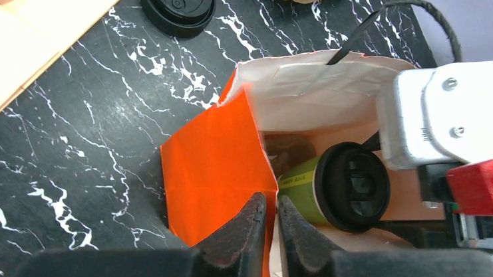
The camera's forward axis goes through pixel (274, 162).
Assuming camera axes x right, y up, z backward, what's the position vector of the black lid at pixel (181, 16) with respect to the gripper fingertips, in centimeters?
(-10.9, 19.0, -19.0)
